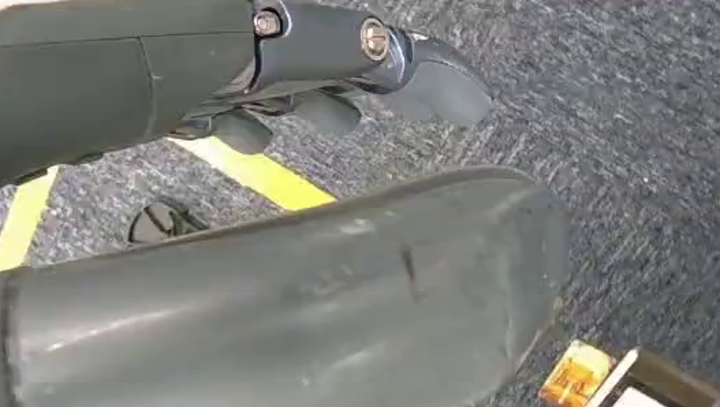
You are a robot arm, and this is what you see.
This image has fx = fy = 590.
- Please give distance of the card reader @ 651,406 from the spot at pixel 323,165.
- 45.8 cm.
- Let me know the depth of the spot at pixel 664,232.
- 61.9 cm.
- Quick one: depth of the card reader @ 651,406?
- 64.7 cm.
- Estimate depth: the spot at pixel 681,279.
- 62.3 cm.
- Camera distance of the spot at pixel 323,165?
- 67.4 cm.
